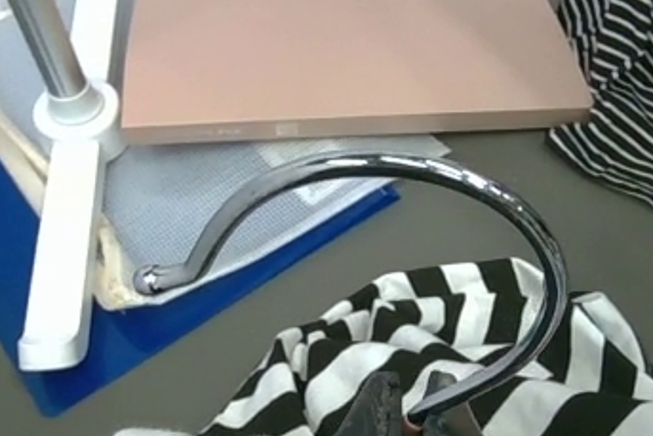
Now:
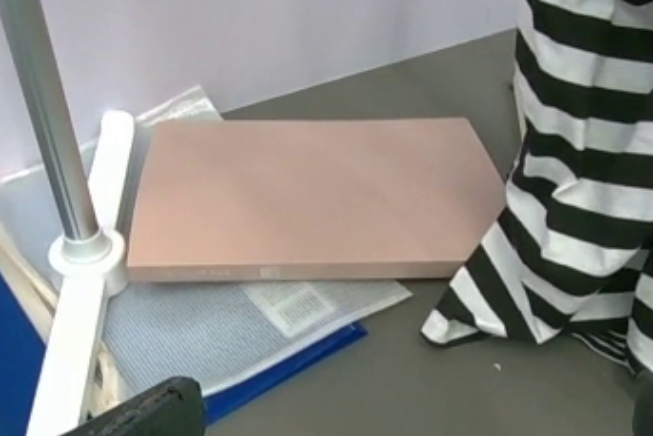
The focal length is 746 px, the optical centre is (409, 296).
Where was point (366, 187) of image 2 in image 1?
[394, 23]
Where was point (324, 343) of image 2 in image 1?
[352, 211]
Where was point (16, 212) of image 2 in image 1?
out of view
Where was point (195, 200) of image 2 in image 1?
[196, 45]
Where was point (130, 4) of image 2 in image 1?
out of view
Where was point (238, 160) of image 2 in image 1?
out of view
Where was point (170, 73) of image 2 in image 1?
out of view
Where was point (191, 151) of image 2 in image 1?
out of view
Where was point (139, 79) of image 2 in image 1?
out of view
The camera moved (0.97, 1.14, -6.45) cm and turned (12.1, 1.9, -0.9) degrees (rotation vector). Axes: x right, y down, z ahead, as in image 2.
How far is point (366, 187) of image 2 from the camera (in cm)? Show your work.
In image 1: (394, 23)
Lens distortion: small
Corrected for the turn = (394, 23) rotated by (-12.1, -1.9, 0.9) degrees = (373, 191)
Disparity in x = 373 − 366 = 7 px, too small to triangulate
Estimated depth ≈ 63.2 cm
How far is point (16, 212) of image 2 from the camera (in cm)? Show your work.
In image 1: out of view, so can't triangulate
Estimated depth ≈ 62.0 cm
